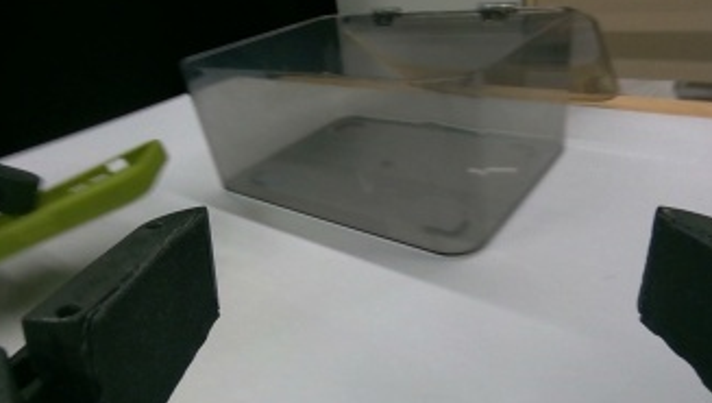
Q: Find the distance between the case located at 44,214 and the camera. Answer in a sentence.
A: The camera is 252 mm from the case located at 44,214.
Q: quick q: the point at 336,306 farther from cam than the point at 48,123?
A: no
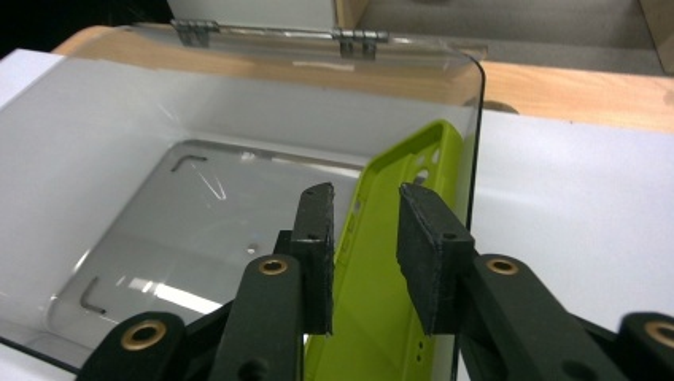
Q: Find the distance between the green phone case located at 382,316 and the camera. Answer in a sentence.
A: The camera is 160 mm from the green phone case located at 382,316.
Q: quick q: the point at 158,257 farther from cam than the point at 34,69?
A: no
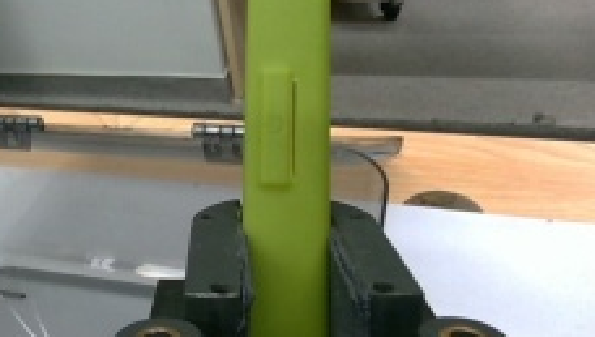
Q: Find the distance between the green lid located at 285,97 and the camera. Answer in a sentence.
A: The camera is 95 mm from the green lid located at 285,97.
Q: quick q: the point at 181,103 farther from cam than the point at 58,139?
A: yes
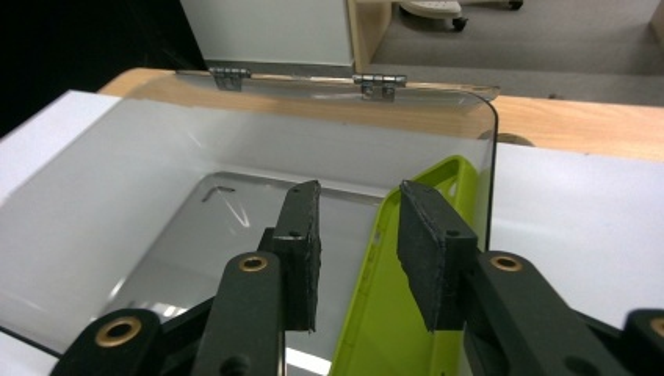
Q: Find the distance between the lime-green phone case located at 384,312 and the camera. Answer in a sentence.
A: The camera is 187 mm from the lime-green phone case located at 384,312.
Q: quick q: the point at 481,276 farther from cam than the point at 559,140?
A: no
